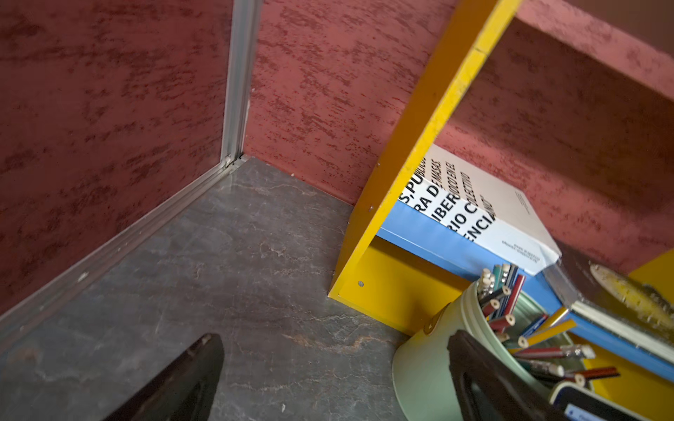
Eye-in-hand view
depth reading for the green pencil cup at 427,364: 10 inches
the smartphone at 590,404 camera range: 6 inches
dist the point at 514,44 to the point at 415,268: 15 inches
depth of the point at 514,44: 14 inches
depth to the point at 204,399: 3 inches
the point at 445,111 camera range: 8 inches
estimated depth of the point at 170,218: 14 inches
